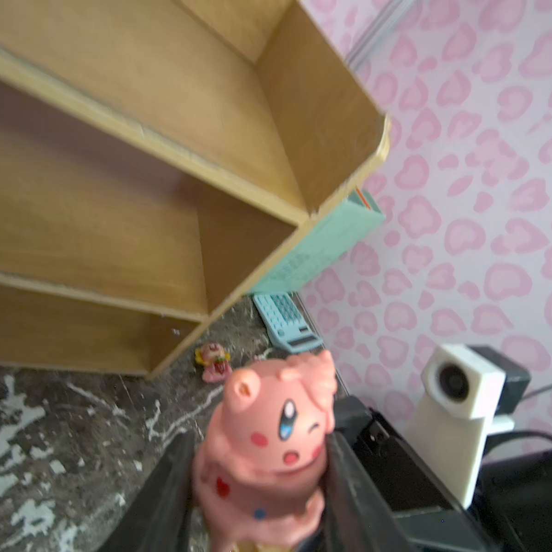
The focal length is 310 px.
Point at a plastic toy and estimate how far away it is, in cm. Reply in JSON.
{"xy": [272, 444], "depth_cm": 7.5}
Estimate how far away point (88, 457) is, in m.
0.34
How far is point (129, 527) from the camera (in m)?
0.06
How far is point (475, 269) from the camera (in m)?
0.62
